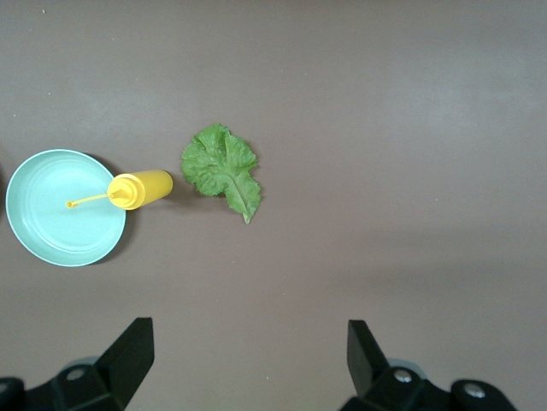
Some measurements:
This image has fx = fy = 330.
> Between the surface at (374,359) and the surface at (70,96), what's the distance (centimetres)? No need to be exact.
62 cm.
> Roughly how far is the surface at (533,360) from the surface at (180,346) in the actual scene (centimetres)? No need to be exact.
66 cm.
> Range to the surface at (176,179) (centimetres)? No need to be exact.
56 cm.
